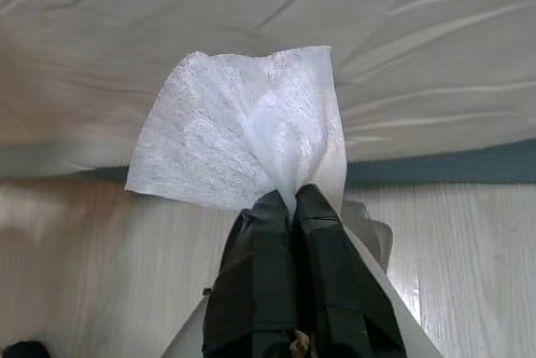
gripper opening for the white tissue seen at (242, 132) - 5.7 cm.
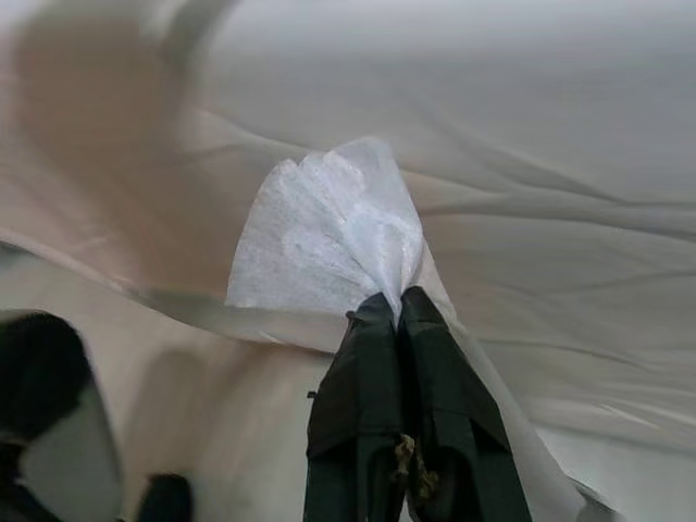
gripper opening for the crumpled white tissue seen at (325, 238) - 4.4 cm.
